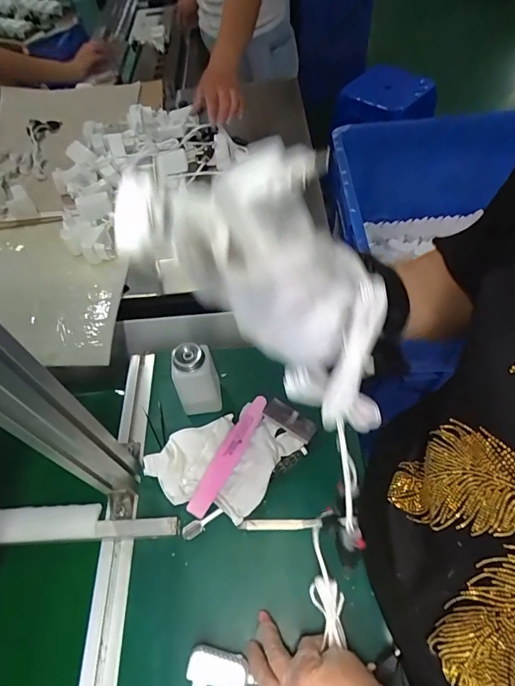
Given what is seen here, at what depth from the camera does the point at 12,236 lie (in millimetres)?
762

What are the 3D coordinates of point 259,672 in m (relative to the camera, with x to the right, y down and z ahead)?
(0.002, 0.325, 0.400)

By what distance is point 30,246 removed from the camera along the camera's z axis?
731 millimetres

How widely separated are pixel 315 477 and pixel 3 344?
0.399 m

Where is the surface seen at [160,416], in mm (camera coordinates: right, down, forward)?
(-142, 108, 595)

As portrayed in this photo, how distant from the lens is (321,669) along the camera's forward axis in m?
0.359

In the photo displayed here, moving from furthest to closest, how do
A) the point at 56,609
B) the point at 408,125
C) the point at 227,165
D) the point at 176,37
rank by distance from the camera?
the point at 176,37 > the point at 408,125 > the point at 227,165 > the point at 56,609

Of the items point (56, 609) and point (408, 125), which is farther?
point (408, 125)

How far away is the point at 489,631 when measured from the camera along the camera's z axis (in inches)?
8.68

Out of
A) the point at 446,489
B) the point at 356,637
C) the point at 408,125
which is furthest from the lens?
the point at 408,125

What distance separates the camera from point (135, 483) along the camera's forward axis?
52.6 cm

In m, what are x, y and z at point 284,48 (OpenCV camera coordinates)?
(0.084, -0.932, 1.285)

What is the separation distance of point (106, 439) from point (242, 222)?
33.1cm

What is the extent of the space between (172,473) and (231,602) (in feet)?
0.539

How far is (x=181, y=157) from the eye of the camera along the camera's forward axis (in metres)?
0.774

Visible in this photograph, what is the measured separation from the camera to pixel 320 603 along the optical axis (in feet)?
1.284

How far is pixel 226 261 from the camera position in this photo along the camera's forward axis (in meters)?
0.226

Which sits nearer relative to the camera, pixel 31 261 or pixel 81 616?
pixel 81 616

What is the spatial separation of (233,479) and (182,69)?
1.575 metres

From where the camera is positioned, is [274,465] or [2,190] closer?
[274,465]

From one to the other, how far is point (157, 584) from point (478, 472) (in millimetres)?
401

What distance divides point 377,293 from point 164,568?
431 millimetres

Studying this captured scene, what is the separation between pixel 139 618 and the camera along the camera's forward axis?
457mm
